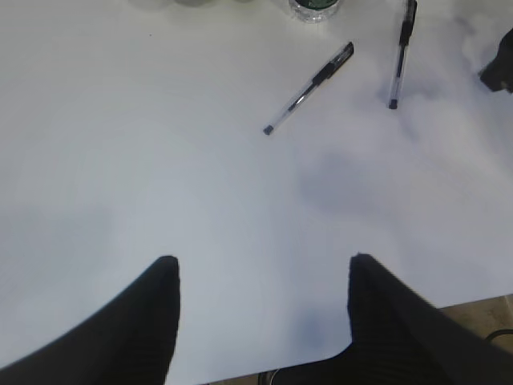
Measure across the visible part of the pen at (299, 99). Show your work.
Real size ≈ 14.9 cm
Edges: (267, 134), (353, 44)
Apparent size = √((353 - 267)² + (134 - 44)²) = 124 px
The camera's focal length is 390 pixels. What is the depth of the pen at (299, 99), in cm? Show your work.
Distance = focal length · real size / apparent size = 390 · 14.9 / 124 = 46.9 cm
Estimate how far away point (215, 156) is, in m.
0.422
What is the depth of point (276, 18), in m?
0.472
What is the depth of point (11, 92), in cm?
43.1
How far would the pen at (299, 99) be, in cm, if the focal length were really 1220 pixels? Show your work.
Distance = focal length · real size / apparent size = 1220 · 14.9 / 124 = 146.6 cm
